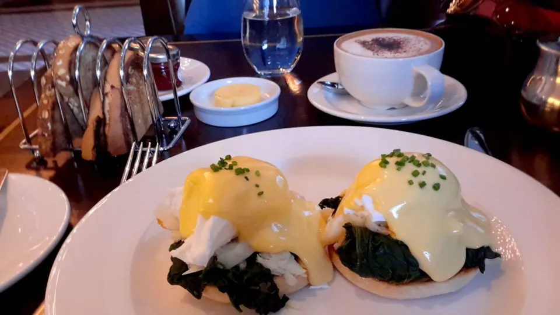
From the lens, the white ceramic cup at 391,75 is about twenty-two inches away.
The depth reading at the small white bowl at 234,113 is twenty-three inches.
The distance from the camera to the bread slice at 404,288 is sixteen inches.
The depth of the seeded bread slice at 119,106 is twenty-one inches.
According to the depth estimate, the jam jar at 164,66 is twenty-six inches from the camera.
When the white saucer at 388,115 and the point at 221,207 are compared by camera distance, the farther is the white saucer at 388,115.
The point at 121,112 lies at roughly twenty-one inches from the camera.
